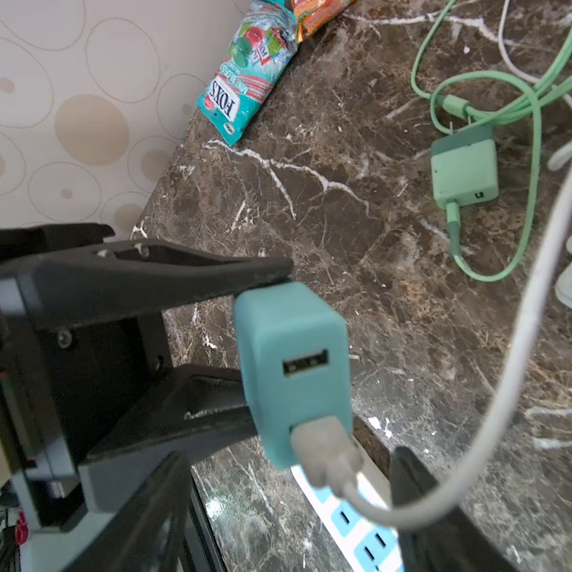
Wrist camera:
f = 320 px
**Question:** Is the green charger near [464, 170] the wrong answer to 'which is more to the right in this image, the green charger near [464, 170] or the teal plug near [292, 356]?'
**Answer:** No.

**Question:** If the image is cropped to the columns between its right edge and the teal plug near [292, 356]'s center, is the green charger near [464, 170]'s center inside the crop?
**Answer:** Yes.

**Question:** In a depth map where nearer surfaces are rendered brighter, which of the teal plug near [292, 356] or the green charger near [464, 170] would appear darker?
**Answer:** The green charger.

